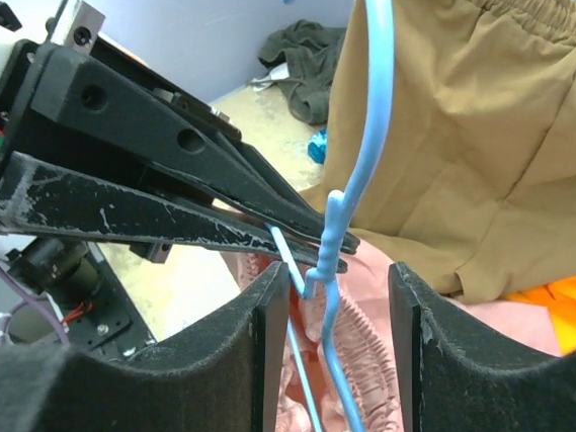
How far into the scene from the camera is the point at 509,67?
0.334 m

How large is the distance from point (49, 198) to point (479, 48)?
321 mm

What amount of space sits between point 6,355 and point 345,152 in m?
0.492

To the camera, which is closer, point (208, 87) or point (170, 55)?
point (170, 55)

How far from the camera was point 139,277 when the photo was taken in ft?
2.206

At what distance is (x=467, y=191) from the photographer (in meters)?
0.474

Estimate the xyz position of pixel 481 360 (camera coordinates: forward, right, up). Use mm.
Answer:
(64, 30, -22)

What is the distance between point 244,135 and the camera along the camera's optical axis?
0.827 m

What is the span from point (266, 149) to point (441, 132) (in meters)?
0.436

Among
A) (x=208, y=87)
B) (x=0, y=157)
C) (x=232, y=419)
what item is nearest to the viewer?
(x=232, y=419)

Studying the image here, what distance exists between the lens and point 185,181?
0.529 ft

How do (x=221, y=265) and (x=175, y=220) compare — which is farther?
(x=221, y=265)

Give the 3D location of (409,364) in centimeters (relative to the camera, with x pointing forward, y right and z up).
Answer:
(9.6, 2.7, -3.4)

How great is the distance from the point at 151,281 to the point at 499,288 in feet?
1.561

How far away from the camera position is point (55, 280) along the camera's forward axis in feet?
1.871

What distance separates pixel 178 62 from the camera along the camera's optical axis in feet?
2.879

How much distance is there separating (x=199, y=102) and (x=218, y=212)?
0.058 metres

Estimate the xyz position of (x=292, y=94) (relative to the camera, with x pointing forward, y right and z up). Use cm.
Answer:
(86.1, 1.0, 23.5)

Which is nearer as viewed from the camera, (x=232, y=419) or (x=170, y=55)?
(x=232, y=419)

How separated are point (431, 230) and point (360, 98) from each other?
0.189 meters

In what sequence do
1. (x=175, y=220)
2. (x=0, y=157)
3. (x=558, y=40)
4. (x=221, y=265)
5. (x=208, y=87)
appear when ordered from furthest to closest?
1. (x=208, y=87)
2. (x=221, y=265)
3. (x=558, y=40)
4. (x=175, y=220)
5. (x=0, y=157)

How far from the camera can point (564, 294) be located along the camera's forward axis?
43.8cm

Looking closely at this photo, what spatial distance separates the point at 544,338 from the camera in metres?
0.438
